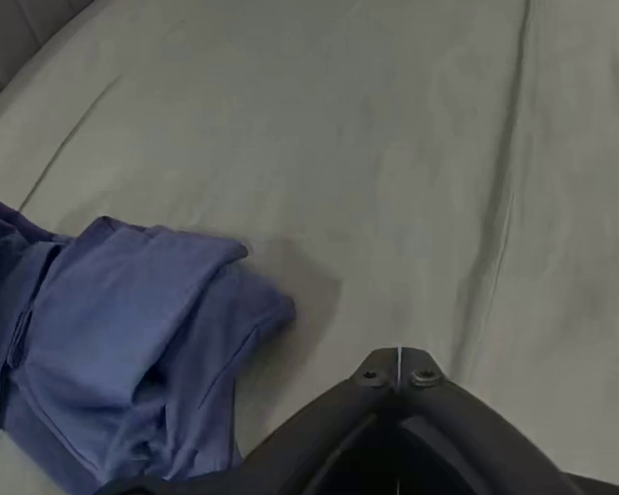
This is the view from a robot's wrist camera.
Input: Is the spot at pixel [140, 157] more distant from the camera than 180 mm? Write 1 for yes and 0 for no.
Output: 1
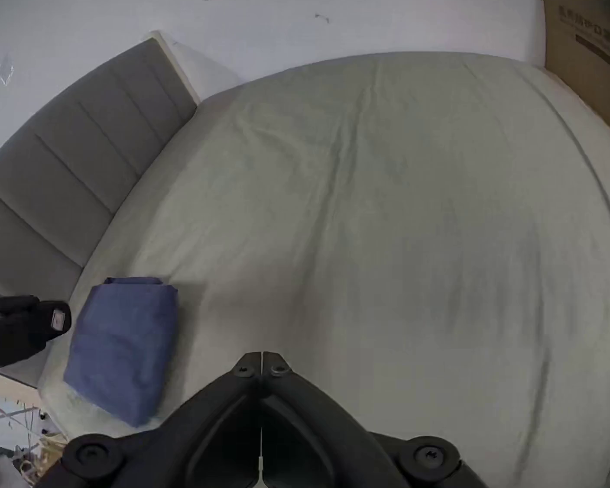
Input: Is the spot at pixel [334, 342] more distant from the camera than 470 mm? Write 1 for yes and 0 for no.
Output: 0
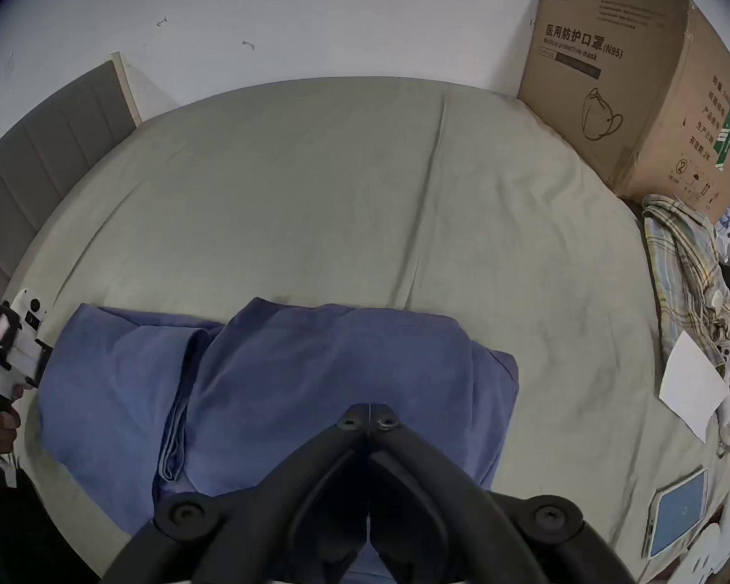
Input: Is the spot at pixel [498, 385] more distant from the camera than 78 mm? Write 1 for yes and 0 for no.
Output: 1
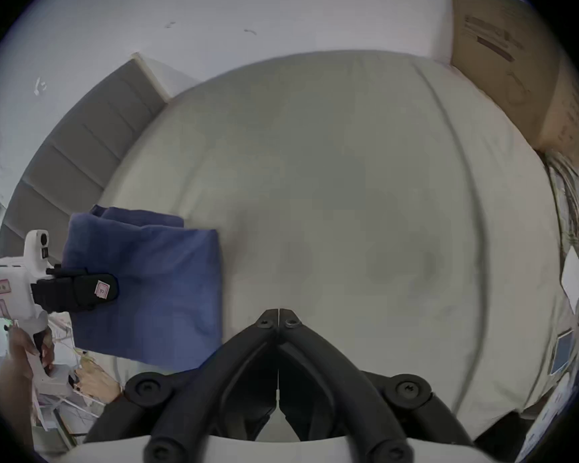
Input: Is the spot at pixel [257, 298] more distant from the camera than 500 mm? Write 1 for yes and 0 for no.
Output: 0
